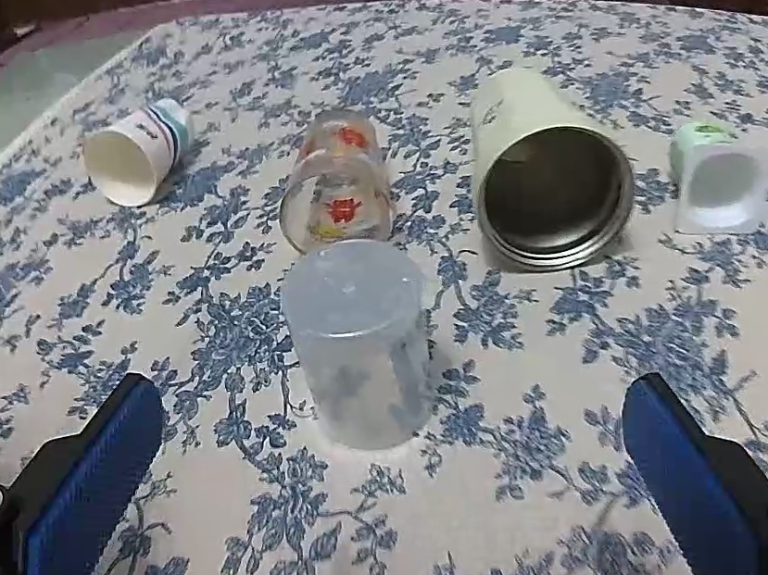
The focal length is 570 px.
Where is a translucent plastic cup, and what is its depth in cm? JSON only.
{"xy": [351, 298], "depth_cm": 21.7}
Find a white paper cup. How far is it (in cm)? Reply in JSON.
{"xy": [130, 156], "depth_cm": 41.1}
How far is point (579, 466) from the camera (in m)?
0.227
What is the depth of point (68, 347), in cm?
31.2
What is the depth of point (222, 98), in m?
0.577
